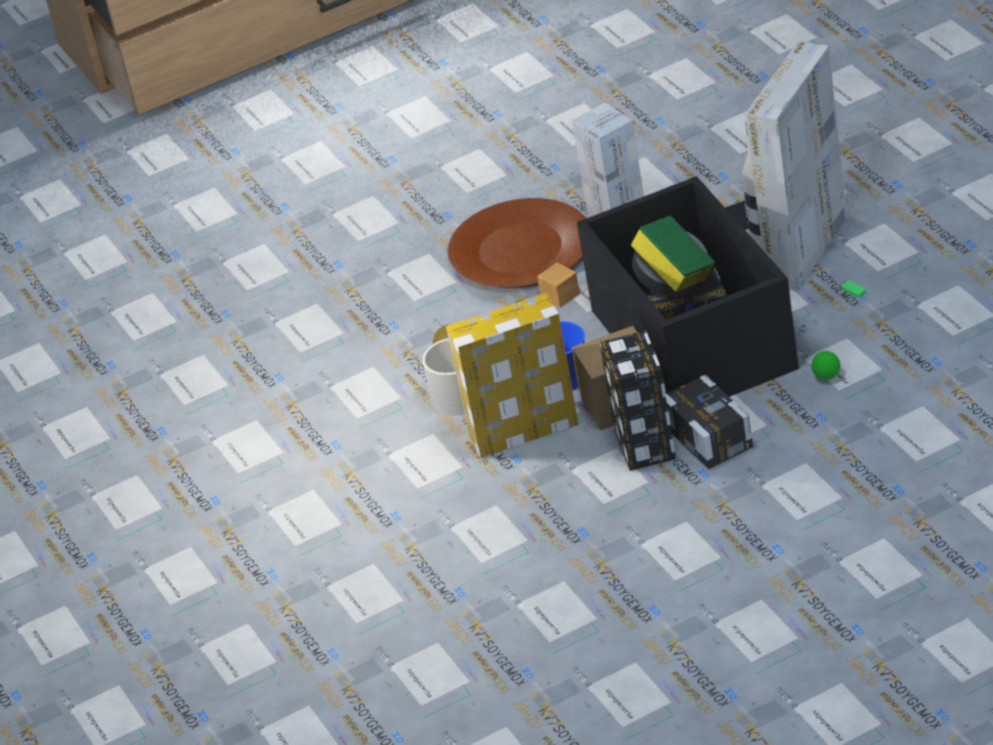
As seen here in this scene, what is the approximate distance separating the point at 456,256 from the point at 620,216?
1.122 feet

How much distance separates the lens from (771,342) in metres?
4.693

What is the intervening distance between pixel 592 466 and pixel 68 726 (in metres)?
0.836

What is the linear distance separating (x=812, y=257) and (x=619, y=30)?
30.50 inches

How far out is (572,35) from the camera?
217.43 inches

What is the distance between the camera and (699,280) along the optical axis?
15.613ft

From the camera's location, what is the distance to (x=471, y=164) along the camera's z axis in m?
5.273

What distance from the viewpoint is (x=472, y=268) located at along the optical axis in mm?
5037

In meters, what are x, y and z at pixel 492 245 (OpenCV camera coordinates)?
(-0.007, -0.199, 5.086)

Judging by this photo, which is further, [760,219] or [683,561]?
[760,219]

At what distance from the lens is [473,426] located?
4.663 metres

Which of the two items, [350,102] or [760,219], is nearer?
[760,219]

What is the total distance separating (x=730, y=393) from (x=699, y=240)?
0.309 m

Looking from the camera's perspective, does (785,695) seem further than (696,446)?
No

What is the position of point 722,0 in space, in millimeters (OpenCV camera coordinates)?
(387, -635, 5535)

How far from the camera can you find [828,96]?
484.7 cm

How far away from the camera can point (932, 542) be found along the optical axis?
441.4 cm

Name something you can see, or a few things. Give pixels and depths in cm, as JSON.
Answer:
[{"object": "cube", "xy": [559, 284], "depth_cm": 491.9}]
